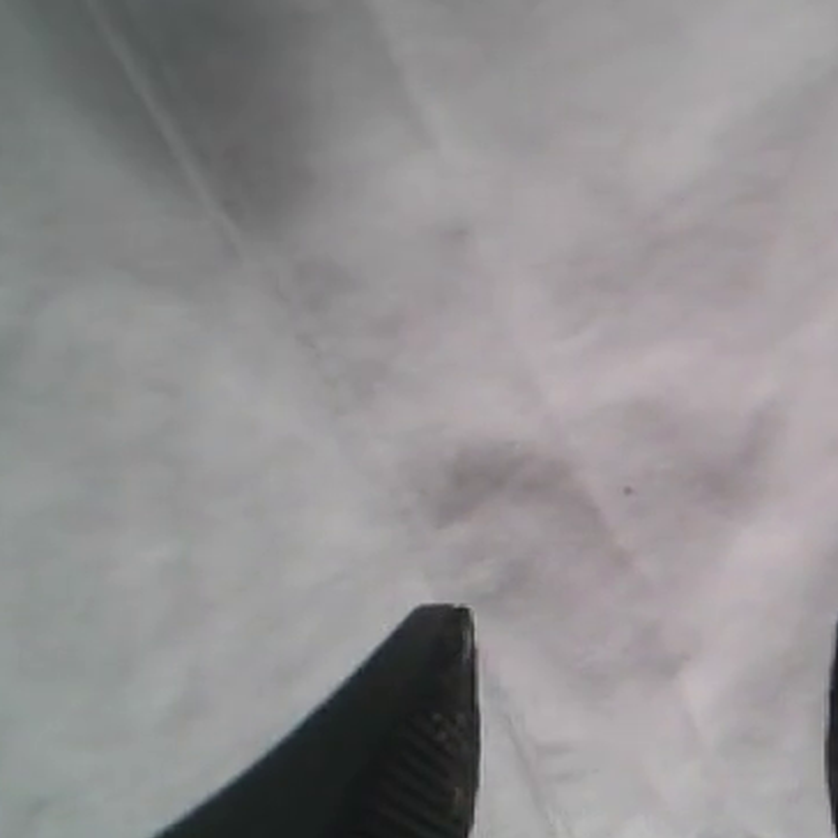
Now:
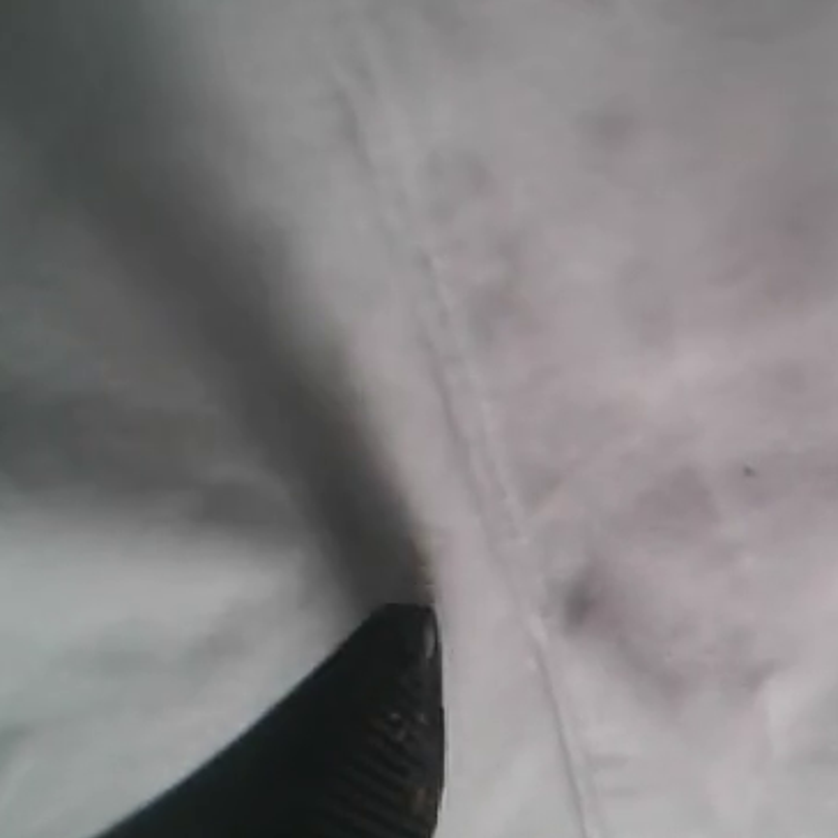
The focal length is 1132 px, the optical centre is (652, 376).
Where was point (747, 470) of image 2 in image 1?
[626, 488]
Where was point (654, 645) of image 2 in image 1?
[578, 645]
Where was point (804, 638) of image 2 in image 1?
[706, 630]
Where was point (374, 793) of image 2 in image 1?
on the gripper
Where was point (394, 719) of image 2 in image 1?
on the gripper
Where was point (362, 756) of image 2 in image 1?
on the gripper
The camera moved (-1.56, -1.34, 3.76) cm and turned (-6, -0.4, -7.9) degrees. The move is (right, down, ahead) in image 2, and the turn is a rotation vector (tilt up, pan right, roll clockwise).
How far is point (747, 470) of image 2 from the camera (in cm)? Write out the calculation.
Same point in image 1: (626, 488)
Lens distortion: small
Without the rotation = (626, 488) rotated by (6, 0.4, 7.9) degrees = (627, 365)
Disparity in x = 627 − 747 = -120 px
Pixels from centre = 627 − 652 = -25 px
Depth = (focal length × move right − pixels from centre × move ahead) ÷ disparity = (1132 × (-1.56) − (-25) × 3.76) ÷ (-120) = (-1765.92 − (-94)) ÷ (-120) = -1671.92 ÷ (-120) = 13.9 cm
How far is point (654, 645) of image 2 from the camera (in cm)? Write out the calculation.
Same point in image 1: (578, 645)
Lens distortion: small
Without the rotation = (578, 645) rotated by (6, 0.4, 7.9) degrees = (560, 511)
Disparity in y = 511 − 645 = -134 px
Pixels from centre = 511 − 376 = 135 px
Depth = (focal length × move down − pixels from centre × move ahead) ÷ disparity = (1132 × (-1.34) − 135 × 3.76) ÷ (-134) = (-1516.88 − 507.6) ÷ (-134) = -2024.48 ÷ (-134) = 15.1 cm
